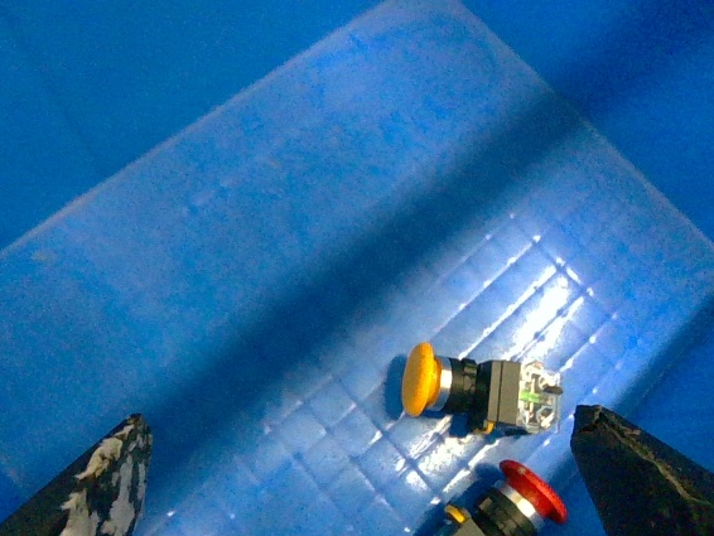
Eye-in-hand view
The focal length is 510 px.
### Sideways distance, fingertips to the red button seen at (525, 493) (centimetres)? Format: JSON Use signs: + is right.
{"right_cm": 8.8}

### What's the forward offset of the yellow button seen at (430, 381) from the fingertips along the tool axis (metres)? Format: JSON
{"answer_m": 0.122}

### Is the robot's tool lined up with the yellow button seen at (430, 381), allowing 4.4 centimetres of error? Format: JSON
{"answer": false}

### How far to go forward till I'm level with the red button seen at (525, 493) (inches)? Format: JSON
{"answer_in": 3.5}

